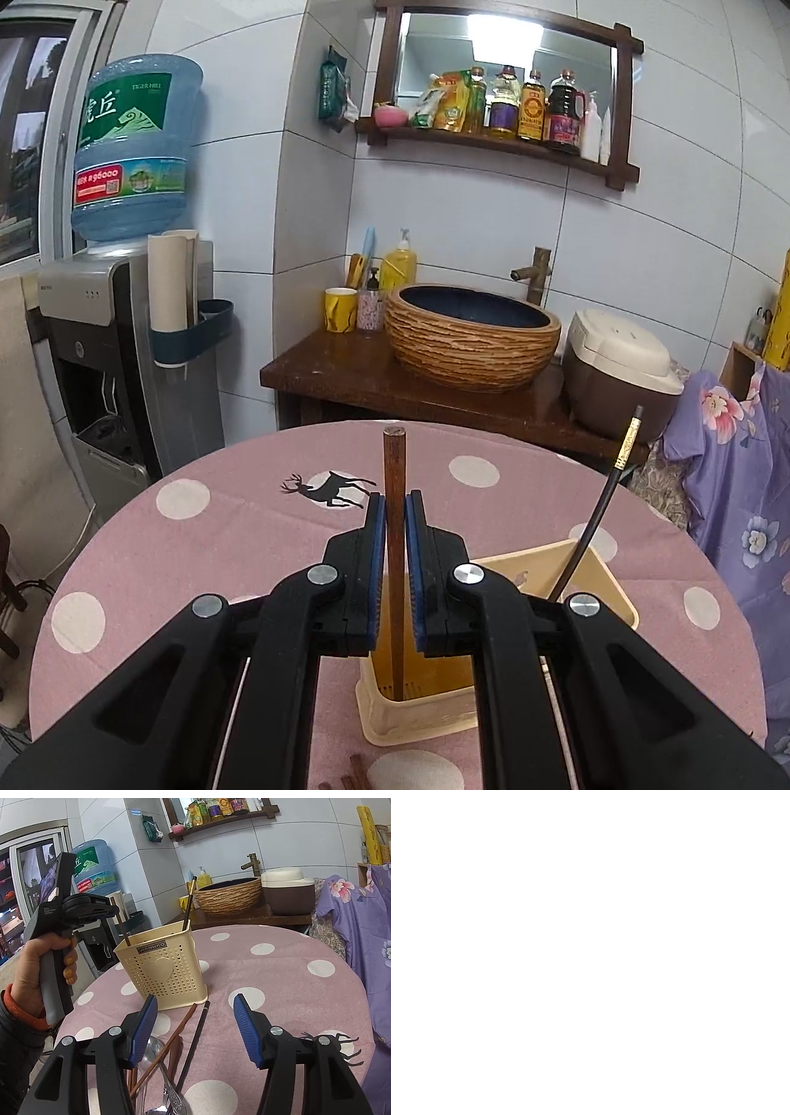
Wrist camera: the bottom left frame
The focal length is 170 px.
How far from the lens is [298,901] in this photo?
553 millimetres

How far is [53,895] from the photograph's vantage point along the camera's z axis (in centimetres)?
13.4

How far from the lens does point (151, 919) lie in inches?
39.75

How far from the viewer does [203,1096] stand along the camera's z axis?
169 millimetres

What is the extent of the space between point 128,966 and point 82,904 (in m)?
0.16

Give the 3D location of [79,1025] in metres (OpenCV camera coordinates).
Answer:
(-0.307, 0.184, 0.350)

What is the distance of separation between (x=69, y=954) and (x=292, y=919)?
71.6 centimetres

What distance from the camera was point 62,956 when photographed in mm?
165

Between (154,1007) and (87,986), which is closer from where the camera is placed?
(154,1007)

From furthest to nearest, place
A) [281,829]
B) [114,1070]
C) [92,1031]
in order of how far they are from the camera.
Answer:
1. [281,829]
2. [92,1031]
3. [114,1070]

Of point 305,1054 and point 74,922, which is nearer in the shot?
point 305,1054

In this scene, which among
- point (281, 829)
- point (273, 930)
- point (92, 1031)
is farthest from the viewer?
point (281, 829)

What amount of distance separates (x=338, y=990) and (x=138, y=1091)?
15.15 inches

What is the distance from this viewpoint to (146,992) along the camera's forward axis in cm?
32.8

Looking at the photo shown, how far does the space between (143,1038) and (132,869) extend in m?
1.02

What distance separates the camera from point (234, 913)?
779 millimetres

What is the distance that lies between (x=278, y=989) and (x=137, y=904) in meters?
0.95

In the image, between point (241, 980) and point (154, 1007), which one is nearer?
point (154, 1007)

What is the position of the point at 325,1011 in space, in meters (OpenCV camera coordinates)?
(0.217, 0.094, 0.216)

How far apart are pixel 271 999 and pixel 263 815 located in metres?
1.07

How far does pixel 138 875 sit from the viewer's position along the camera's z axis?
87.8 centimetres

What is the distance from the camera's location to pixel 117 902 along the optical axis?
77.3 cm

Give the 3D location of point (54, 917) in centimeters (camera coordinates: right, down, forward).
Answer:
(-15.2, -4.2, 13.6)
